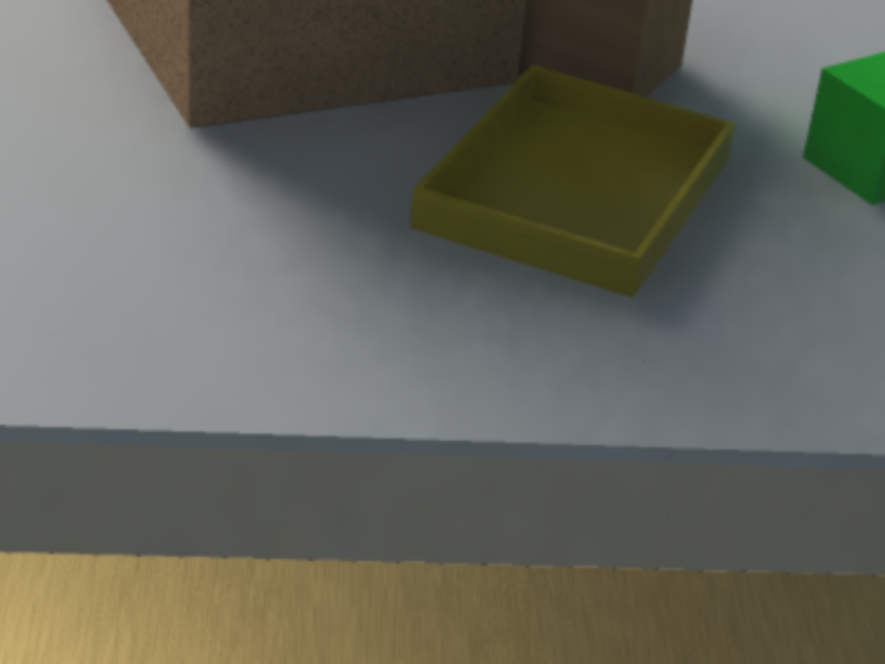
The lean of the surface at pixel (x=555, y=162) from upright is 90°.
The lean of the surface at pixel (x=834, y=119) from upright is 0°.
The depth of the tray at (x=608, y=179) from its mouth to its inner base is 0.8 centimeters.
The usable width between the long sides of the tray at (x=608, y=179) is 4.7 centimeters.
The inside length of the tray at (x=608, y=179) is 6.2 centimeters.
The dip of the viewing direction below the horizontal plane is 35°.
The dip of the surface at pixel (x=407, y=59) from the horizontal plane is 90°.
